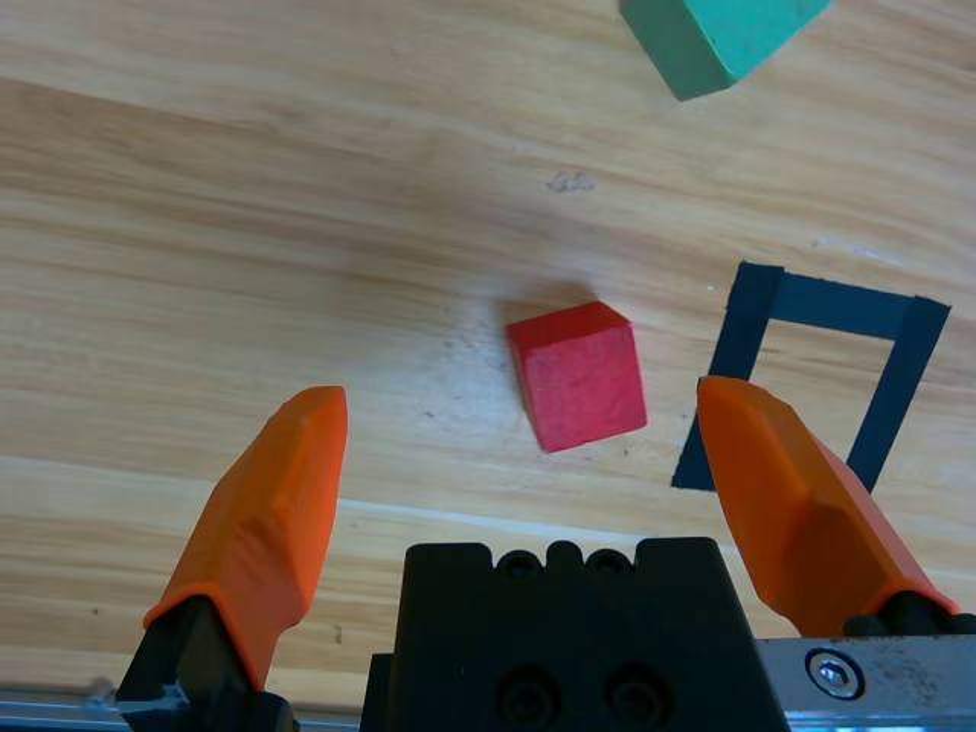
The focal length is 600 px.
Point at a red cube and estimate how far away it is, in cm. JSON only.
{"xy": [577, 351], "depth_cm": 20.4}
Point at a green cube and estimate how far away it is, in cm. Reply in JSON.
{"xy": [706, 44], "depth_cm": 18.2}
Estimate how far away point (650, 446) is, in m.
0.264
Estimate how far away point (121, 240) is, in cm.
21.6
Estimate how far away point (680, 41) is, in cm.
19.2
